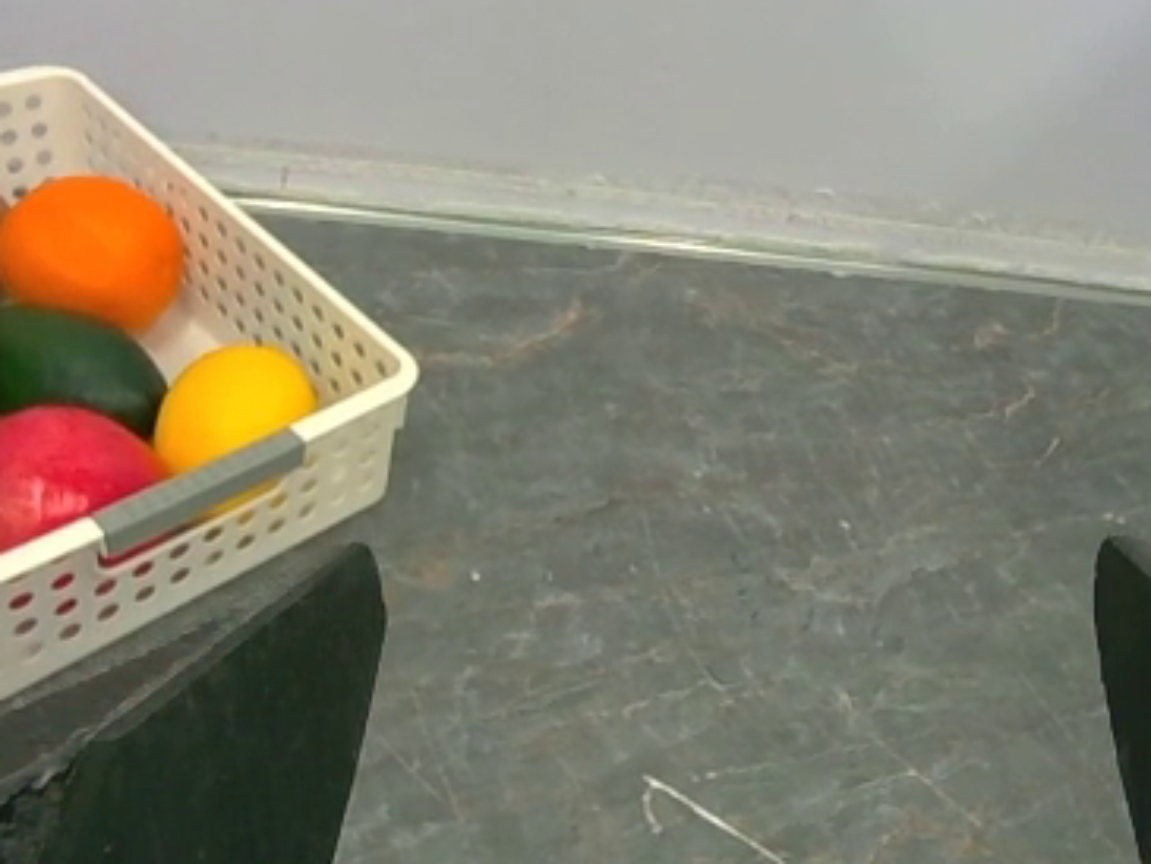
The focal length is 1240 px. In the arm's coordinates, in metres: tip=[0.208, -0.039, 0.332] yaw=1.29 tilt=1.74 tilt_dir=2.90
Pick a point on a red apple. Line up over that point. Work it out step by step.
Red apple: pixel (42, 465)
Spot straight below the gripper: below the image
Offset right in the image ≈ -0.201 m
Offset up in the image ≈ 0.228 m
Image right, in the arm's axes = (cos(yaw), sin(yaw)) = (cos(1.29), sin(1.29)) = (0.277, 0.961)
Image up, in the arm's axes = (-sin(yaw), cos(yaw)) = (-0.961, 0.277)
Move = offset right × image right + offset up × image up = -0.201 × (0.277, 0.961) + 0.228 × (-0.961, 0.277) = (-0.275, -0.130) m
Target = tip + move = (0.208, -0.039) + (-0.275, -0.130) = (-0.067, -0.169) m
Distance to move = √((-0.275)² + (-0.130)²) = 0.304 m
Lined up before moving (within 0.02 m)? 0.304 ≥ 0.02, so no
